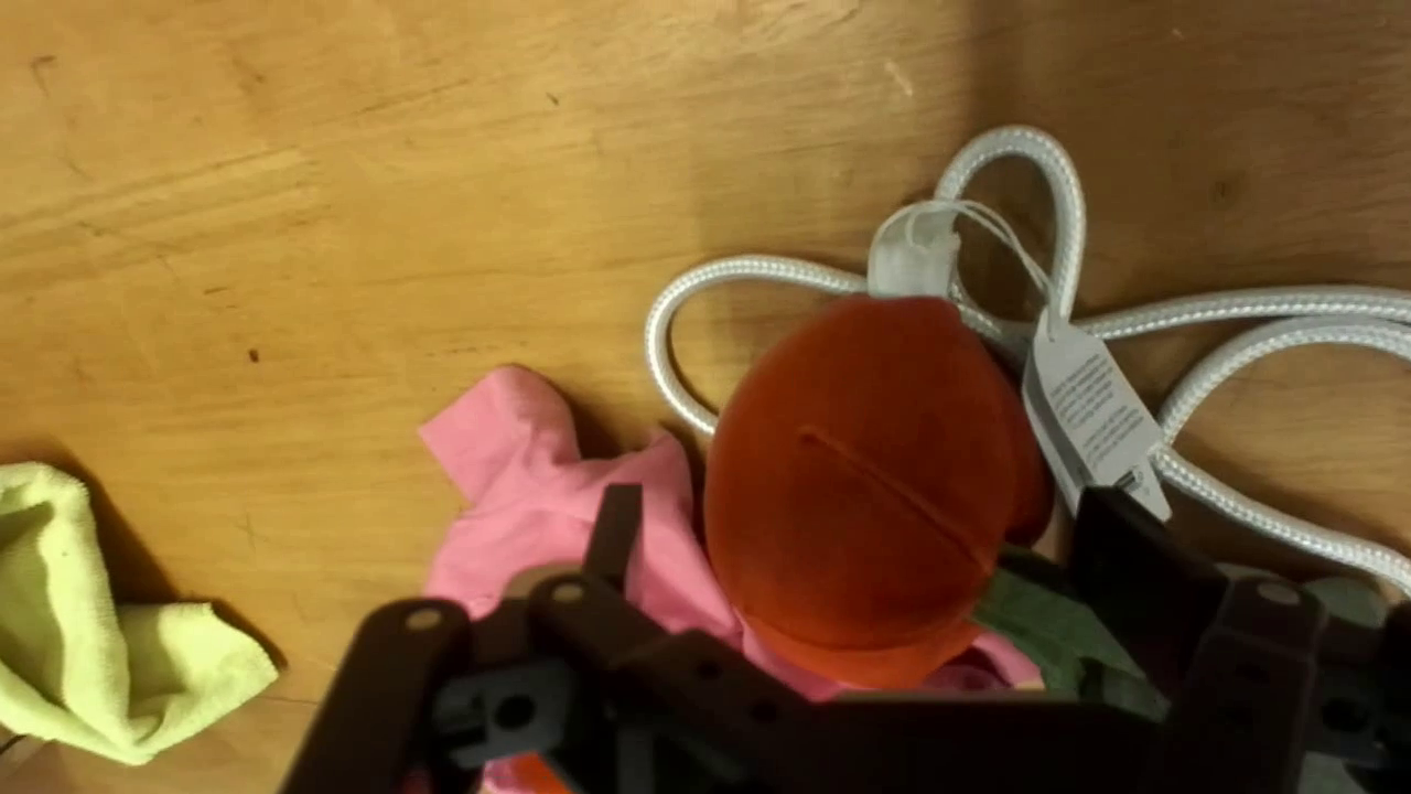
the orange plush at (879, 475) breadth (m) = 0.07
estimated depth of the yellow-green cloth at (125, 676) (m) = 0.34
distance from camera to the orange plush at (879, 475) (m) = 0.15
